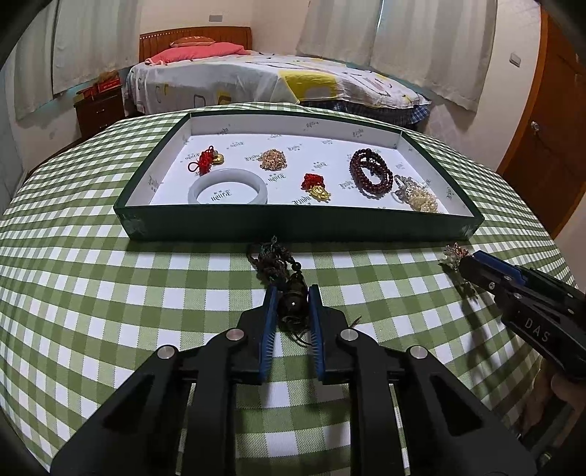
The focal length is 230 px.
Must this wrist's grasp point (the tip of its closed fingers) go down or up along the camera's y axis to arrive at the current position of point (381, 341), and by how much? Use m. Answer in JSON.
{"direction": "down", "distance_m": 0.030}

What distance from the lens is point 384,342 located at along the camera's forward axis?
0.397 ft

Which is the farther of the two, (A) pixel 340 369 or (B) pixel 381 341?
(B) pixel 381 341

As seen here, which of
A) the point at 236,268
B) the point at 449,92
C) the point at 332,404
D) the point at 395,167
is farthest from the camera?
the point at 449,92

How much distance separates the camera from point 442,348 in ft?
0.38

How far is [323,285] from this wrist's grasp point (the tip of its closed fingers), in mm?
26

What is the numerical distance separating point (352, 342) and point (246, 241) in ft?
0.36

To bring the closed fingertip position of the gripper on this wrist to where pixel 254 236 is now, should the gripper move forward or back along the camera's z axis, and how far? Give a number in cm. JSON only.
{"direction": "forward", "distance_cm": 2.8}

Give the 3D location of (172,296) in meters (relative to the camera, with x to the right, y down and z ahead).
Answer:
(-0.076, 0.038, 0.125)

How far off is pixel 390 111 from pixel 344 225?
1070 mm

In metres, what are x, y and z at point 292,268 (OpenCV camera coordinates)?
(0.000, 0.020, 0.139)

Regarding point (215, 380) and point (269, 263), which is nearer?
point (215, 380)

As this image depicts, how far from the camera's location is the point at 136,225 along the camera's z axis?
0.14 m

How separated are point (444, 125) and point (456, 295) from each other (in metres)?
1.76

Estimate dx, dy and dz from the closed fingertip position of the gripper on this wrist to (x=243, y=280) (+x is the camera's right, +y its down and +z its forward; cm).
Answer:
(-3.2, -0.6, 1.1)

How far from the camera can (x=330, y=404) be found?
0.09 meters

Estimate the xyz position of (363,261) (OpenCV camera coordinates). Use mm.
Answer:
(53, 19, 164)

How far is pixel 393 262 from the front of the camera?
0.546 feet

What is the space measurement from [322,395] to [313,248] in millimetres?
102

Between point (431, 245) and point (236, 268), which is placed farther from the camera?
point (431, 245)

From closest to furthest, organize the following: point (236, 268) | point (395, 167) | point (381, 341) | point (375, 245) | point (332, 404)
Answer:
point (332, 404)
point (381, 341)
point (236, 268)
point (375, 245)
point (395, 167)

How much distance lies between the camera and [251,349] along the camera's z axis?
0.234 ft

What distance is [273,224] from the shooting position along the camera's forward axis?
0.491ft

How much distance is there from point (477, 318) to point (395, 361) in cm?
14.1

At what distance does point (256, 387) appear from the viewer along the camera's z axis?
97mm

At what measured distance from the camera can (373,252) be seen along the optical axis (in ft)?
0.56

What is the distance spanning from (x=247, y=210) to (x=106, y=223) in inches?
5.71
